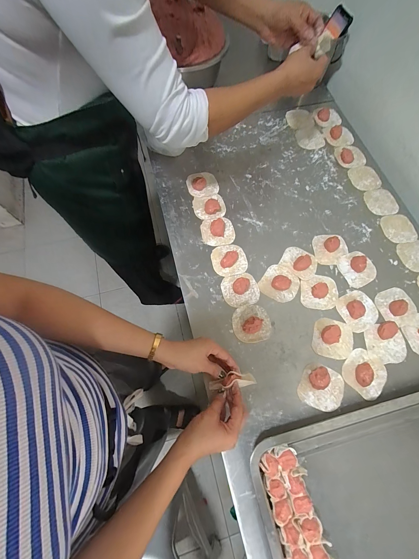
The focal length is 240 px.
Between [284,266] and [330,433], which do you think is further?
[284,266]

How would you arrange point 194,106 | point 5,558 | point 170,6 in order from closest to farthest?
point 5,558 → point 194,106 → point 170,6

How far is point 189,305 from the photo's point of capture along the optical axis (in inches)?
19.95

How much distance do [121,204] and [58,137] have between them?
0.201 m

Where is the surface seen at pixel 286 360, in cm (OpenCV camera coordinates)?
(15.3, 16.1, 47.2)

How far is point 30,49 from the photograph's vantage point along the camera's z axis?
0.346 m

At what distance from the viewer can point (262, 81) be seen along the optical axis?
42.1cm

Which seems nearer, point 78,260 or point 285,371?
point 285,371

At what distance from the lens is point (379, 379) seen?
46.2 cm

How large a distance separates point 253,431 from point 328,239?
43.4 cm

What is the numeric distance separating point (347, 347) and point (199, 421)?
1.072 ft

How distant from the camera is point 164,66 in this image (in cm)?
33.6

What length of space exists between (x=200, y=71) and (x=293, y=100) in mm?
306

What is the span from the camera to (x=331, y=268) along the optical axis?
1.785 feet

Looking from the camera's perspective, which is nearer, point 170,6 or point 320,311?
point 320,311

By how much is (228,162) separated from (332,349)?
52.3 cm

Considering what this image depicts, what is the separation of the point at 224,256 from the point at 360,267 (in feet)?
1.004

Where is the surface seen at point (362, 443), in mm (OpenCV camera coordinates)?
(276, 296, 429)

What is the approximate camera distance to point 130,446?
37.0cm

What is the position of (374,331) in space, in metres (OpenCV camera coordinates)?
(0.340, 0.107, 0.492)

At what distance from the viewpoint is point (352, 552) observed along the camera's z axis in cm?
38.3

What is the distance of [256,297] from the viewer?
515mm

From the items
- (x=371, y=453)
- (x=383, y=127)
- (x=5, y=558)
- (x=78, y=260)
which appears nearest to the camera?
(x=5, y=558)
